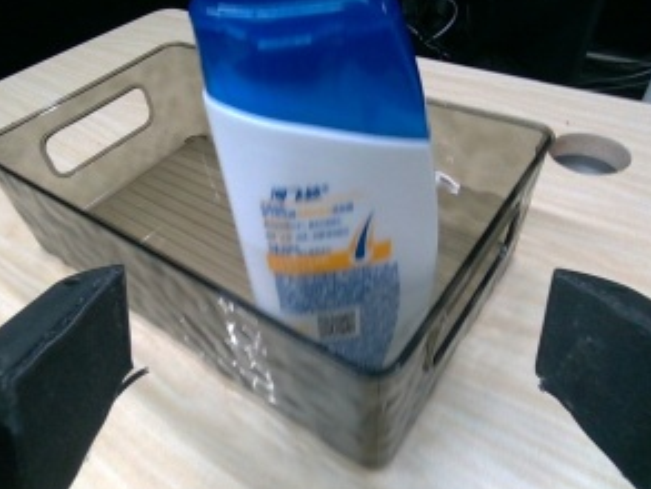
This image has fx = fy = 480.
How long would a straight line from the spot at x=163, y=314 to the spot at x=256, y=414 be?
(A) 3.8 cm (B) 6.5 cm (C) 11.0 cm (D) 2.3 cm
B
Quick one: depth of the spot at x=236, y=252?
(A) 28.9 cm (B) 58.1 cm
A
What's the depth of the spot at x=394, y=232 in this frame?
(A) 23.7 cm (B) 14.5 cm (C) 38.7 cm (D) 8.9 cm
B
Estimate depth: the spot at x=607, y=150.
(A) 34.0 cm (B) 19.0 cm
A
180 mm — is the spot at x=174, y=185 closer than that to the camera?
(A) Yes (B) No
B
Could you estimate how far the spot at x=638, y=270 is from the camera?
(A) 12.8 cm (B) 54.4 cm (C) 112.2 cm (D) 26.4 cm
D
